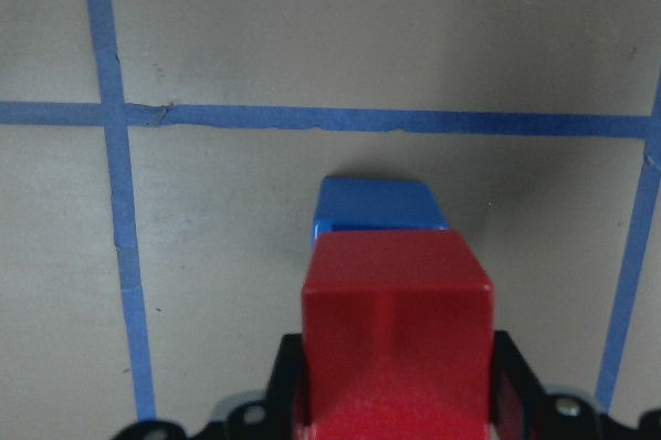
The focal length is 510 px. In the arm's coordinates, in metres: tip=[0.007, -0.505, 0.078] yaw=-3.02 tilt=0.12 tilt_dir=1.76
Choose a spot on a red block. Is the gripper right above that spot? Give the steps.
Red block: at (399, 301)
Going straight down, the gripper lands at: (393, 359)
Error right in the image ~ 0.000 m
Error up in the image ~ 0.028 m
Image right, in the arm's axes = (cos(yaw), sin(yaw)) = (cos(-3.02), sin(-3.02)) = (-0.993, -0.121)
Image up, in the arm's axes = (-sin(yaw), cos(yaw)) = (0.121, -0.993)
Move = error right * image right + error up * image up = 0.000 * (-0.993, -0.121) + 0.028 * (0.121, -0.993) = (0.003, -0.028) m
Target = tip + move = (0.007, -0.505) + (0.003, -0.028) = (0.010, -0.533) m
Distance to move = sqrt(0.003**2 + (-0.028)**2) = 0.028 m
Lined up (within 0.02 m)? 0.028 >= 0.02, so no
